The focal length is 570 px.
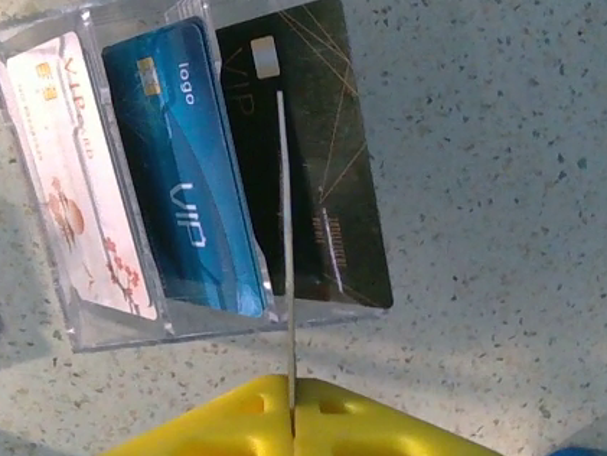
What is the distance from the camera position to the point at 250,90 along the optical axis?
162mm

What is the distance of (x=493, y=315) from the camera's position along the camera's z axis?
23.7cm

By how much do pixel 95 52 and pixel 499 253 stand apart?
0.167m

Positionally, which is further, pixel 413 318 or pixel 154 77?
pixel 413 318

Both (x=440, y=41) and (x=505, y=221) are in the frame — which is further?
(x=505, y=221)

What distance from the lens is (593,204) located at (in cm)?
22.7

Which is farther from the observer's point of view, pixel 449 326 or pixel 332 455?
pixel 449 326

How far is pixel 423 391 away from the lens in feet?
0.802

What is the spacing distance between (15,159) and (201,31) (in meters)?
0.105

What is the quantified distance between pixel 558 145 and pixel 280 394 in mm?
179

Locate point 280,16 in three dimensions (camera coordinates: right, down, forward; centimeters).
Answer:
(-0.6, -5.6, 14.8)

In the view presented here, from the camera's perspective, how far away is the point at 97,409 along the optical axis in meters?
0.237

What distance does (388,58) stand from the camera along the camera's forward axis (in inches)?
8.11

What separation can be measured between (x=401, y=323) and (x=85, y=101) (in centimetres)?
14.9

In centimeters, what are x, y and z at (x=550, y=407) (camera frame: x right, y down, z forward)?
(10.7, 7.7, 25.1)

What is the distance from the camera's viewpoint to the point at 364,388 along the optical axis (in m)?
0.242

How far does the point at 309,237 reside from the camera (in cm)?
16.9
